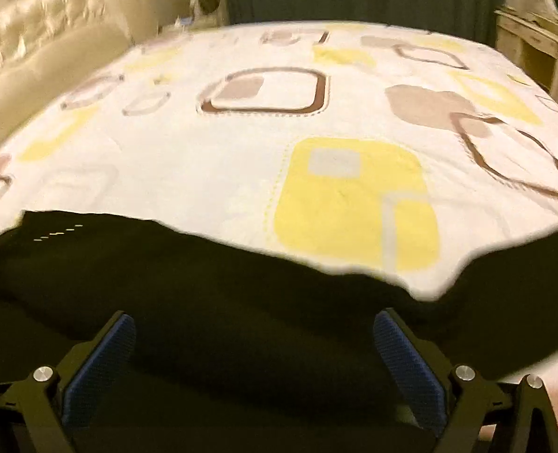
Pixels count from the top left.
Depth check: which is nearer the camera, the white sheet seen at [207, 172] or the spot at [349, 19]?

white sheet seen at [207, 172]

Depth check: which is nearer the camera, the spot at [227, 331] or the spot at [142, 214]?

spot at [227, 331]

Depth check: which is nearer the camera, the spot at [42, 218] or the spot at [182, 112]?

spot at [42, 218]

